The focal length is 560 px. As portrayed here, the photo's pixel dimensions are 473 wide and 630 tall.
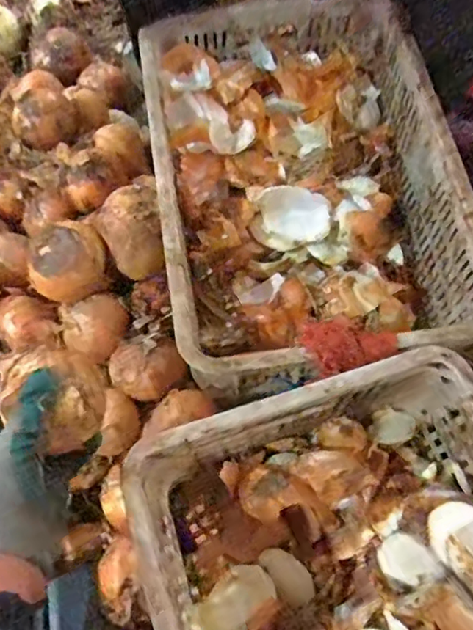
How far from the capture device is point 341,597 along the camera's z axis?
58.9 centimetres

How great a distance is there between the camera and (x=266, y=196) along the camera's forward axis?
754 millimetres

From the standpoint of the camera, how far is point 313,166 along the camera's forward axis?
2.464 ft

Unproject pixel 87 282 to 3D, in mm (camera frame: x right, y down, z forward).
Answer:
(-186, -40, 695)

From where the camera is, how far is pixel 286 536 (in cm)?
60.7

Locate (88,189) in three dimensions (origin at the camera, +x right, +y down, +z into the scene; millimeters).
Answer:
(-201, -170, 767)

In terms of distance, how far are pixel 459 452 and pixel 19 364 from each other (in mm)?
458

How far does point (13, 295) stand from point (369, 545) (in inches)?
21.04

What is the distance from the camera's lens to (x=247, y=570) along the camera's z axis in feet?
1.995

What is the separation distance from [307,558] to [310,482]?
81 millimetres

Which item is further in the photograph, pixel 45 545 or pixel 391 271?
pixel 391 271

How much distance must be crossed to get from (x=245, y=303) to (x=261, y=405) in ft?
0.814

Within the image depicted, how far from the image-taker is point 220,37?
2.687 ft

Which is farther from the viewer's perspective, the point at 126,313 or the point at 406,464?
the point at 126,313

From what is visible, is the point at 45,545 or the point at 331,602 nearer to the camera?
the point at 45,545

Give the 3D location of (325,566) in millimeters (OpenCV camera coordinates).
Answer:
(98, 278, 601)

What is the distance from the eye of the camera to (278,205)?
2.451 feet

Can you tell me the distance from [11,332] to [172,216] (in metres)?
0.260

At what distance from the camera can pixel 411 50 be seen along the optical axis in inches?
29.30

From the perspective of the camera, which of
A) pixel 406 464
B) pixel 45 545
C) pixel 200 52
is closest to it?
pixel 45 545

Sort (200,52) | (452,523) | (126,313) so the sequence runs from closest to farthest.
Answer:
1. (452,523)
2. (126,313)
3. (200,52)

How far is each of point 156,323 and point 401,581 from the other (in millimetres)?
417

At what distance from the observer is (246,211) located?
76.7cm
